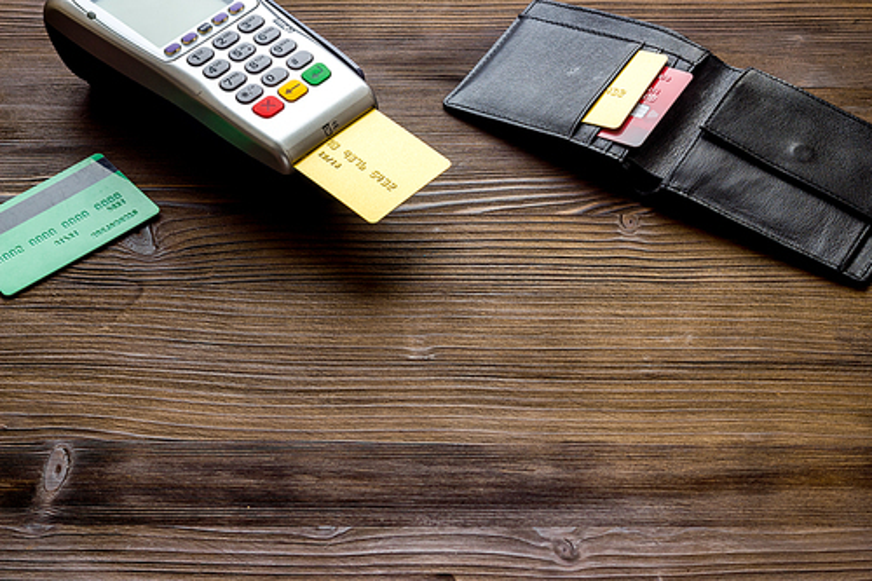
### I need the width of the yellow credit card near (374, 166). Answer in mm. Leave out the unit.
54

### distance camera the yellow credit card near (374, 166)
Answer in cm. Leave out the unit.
50.8

